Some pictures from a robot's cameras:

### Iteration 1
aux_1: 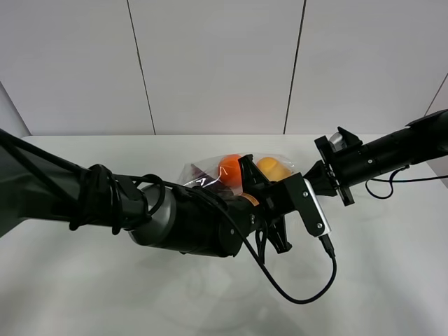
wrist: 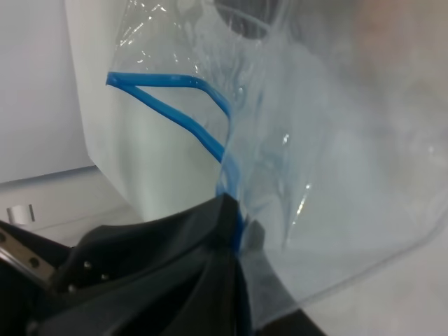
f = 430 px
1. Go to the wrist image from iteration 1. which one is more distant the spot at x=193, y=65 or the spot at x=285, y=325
The spot at x=193, y=65
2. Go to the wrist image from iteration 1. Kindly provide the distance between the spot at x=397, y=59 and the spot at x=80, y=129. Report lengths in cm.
85.3 cm

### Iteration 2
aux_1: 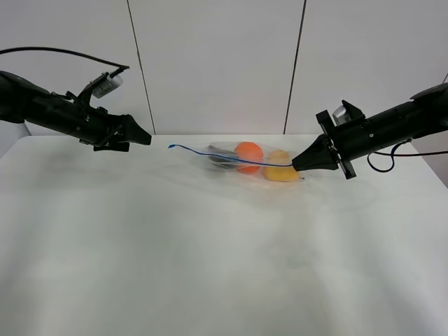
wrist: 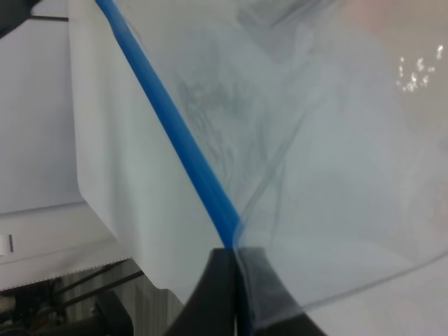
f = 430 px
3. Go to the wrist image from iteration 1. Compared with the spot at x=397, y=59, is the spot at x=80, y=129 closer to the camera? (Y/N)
N
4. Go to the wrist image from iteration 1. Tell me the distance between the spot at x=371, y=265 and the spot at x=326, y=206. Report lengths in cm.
4.4 cm
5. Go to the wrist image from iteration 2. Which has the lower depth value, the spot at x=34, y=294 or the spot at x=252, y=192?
The spot at x=252, y=192
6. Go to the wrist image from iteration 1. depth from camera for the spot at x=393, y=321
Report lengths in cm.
24.8 cm
